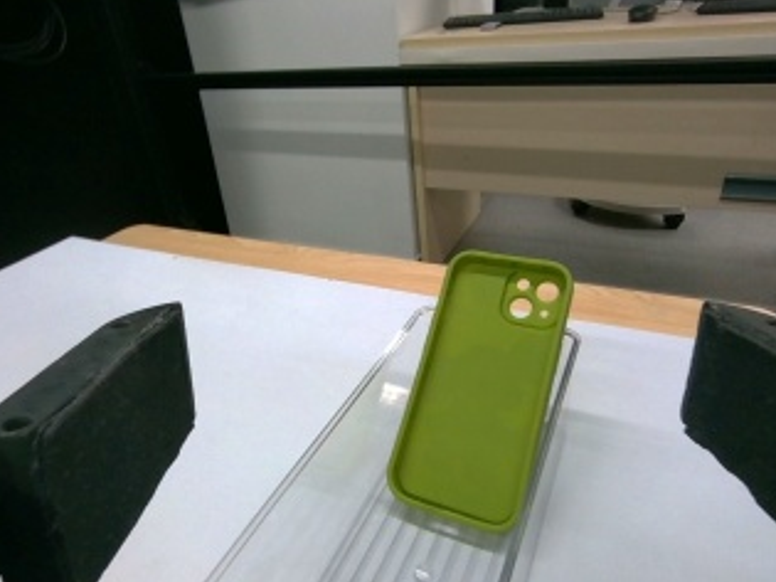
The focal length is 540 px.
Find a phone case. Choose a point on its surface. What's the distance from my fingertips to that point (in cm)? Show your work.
Where the fingertips would meet: pixel (432, 328), depth ≈ 11.2 cm
Phone case: pixel (476, 408), depth ≈ 30.1 cm
Forward = object depth - fingertip depth = 30.1 - 11.2 = 18.9 cm
Right of the fingertips ≈ 4.0 cm
Down from the fingertips ≈ 5.9 cm
Distance = sqrt(forward^2 + right^2 + down^2) = sqrt(18.9^2 + 4.0^2 + 5.9^2) = 20.2 cm
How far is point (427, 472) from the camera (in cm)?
29.5
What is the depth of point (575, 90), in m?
1.30
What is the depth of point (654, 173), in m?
1.32
